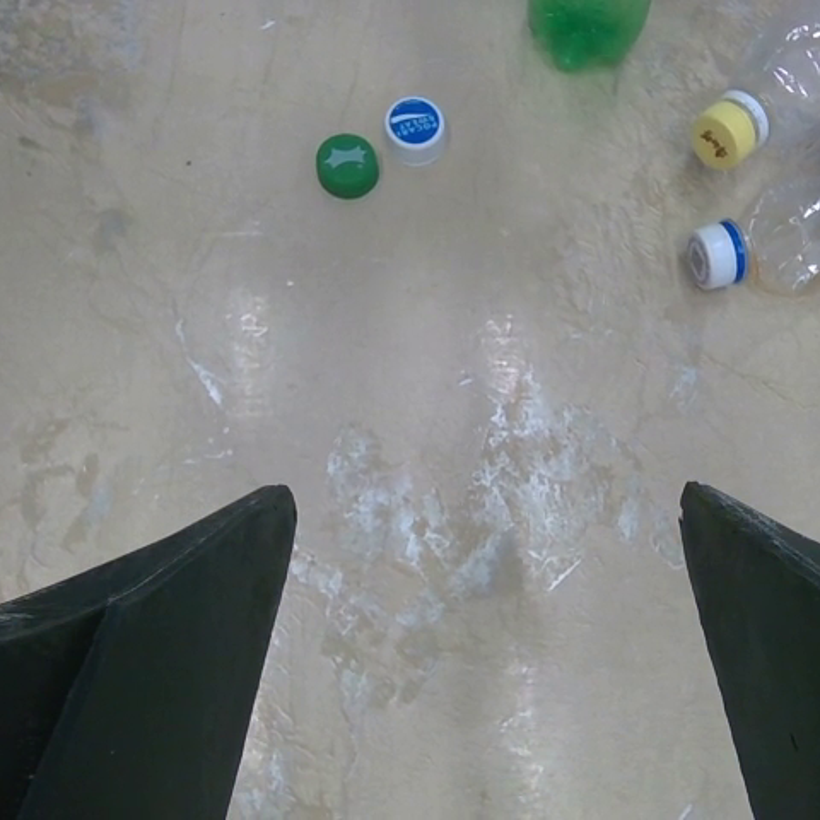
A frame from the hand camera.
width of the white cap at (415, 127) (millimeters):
29
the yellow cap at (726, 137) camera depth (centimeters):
31.2
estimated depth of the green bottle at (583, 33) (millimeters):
332
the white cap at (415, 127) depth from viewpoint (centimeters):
32.6
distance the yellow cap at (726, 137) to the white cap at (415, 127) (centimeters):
14.8
